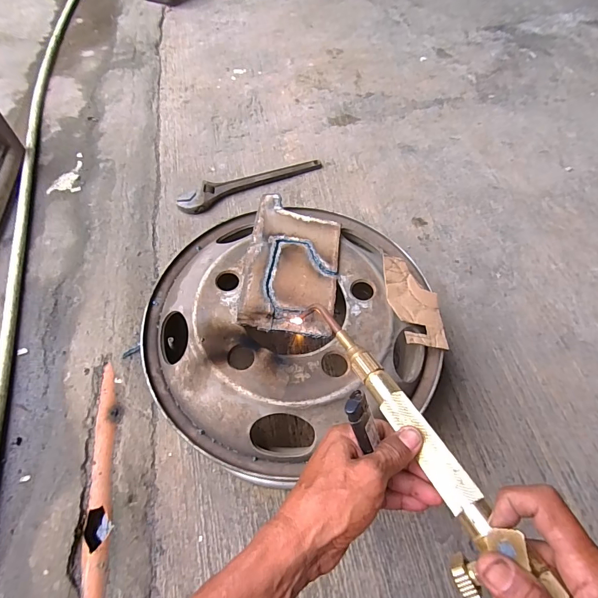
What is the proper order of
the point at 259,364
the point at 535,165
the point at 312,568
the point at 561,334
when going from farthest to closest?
1. the point at 535,165
2. the point at 561,334
3. the point at 259,364
4. the point at 312,568

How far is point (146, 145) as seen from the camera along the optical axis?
3.329ft

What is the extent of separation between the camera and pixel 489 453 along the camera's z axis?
621mm

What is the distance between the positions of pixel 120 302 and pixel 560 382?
86.6cm

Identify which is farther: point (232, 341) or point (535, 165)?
point (535, 165)

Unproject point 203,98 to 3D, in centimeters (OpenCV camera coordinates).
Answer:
(-30.2, -63.8, 116.2)

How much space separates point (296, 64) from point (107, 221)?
88.9cm

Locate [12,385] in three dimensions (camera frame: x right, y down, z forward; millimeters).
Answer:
(-508, 153, 649)

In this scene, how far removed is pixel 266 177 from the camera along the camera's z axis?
95.5 cm

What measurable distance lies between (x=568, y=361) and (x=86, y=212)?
1.090 m

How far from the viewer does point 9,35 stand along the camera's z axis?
1.350m

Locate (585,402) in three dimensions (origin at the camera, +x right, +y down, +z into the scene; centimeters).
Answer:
(52.6, 19.0, 67.3)

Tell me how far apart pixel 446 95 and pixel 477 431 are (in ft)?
3.512

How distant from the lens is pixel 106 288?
0.750m

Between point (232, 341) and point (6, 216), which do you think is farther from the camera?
point (6, 216)

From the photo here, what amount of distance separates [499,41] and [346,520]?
181.0 cm

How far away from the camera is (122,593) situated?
504 mm

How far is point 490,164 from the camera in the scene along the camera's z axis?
1.023 meters

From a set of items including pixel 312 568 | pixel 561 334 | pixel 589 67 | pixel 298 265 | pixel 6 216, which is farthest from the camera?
pixel 589 67

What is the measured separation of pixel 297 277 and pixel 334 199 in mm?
464

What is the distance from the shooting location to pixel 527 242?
870mm

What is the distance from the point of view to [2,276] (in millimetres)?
758

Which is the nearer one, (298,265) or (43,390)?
(298,265)
